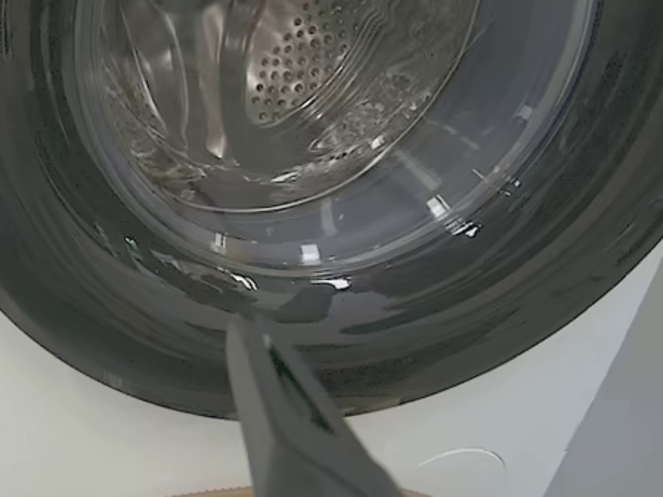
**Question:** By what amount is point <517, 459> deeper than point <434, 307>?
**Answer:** approximately 18.6 centimetres

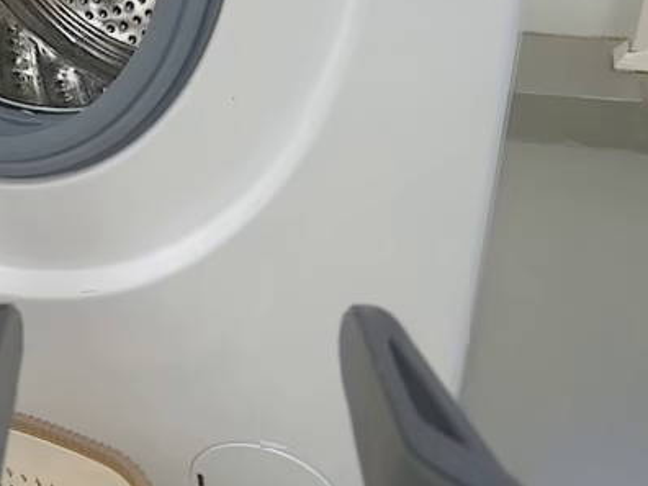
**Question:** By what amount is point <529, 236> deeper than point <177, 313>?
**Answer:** approximately 48.5 centimetres

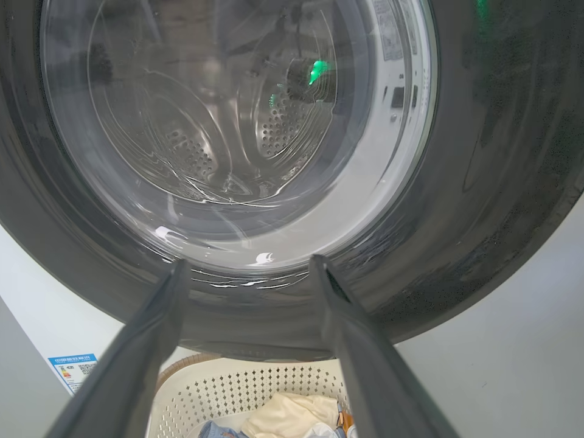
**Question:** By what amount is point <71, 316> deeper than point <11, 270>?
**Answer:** approximately 5.1 centimetres

